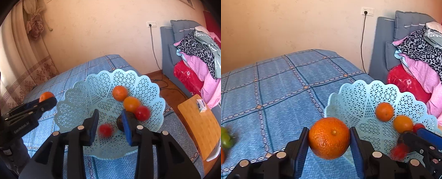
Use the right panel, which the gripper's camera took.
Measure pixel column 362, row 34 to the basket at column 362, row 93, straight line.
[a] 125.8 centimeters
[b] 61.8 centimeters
a
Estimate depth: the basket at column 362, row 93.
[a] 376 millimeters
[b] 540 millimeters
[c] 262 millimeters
c
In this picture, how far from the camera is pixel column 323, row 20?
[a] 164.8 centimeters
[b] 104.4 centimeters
b
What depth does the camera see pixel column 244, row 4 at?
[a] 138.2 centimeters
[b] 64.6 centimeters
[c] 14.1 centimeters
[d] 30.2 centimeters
b
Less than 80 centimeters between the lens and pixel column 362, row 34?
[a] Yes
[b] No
b
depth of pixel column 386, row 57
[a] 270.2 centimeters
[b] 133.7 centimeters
b
